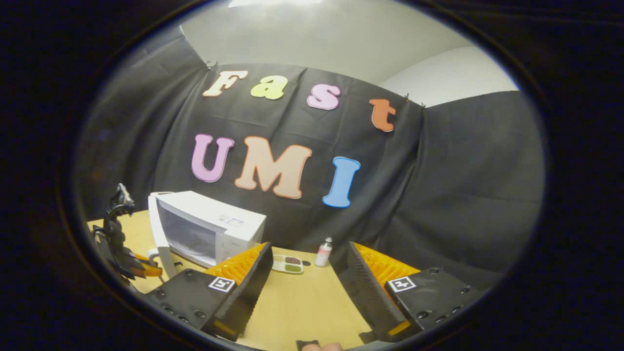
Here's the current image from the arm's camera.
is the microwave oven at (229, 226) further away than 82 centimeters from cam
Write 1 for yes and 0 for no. 0
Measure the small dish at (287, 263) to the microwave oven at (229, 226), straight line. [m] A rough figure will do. 0.42 meters.
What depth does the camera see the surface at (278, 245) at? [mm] 837 millimeters.
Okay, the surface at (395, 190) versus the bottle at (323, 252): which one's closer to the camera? The bottle at (323, 252).
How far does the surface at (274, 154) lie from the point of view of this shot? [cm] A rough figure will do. 80 centimeters.
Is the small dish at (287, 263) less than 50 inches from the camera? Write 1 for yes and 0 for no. 1
